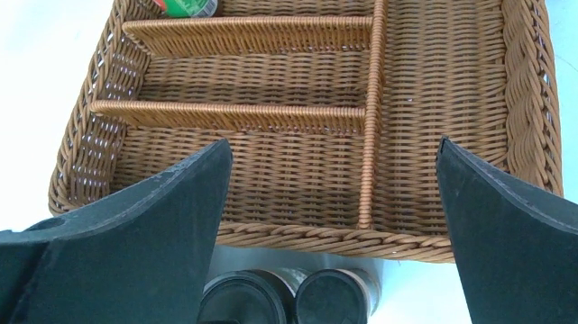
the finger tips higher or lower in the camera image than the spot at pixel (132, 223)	Higher.
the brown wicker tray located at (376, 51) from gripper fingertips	178 millimeters.
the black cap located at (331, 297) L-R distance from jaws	Left: 1 millimeter.
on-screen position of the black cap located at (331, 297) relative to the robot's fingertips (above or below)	Below.
